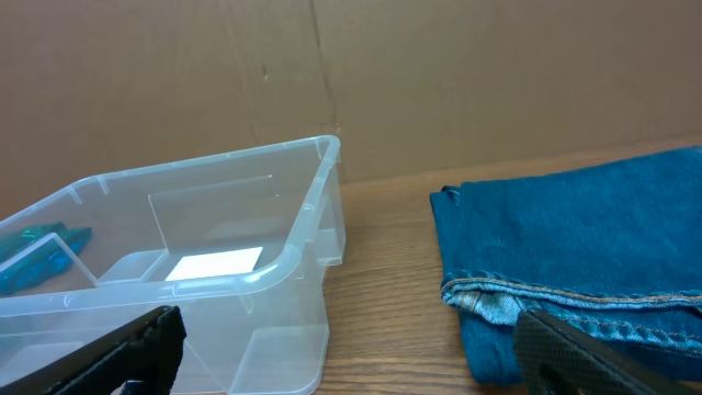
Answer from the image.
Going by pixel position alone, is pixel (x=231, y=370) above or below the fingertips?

below

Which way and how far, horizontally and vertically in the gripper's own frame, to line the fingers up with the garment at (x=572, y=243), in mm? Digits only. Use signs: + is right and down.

[+196, +96]

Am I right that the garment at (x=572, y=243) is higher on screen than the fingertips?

yes

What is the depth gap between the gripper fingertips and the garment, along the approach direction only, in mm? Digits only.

196

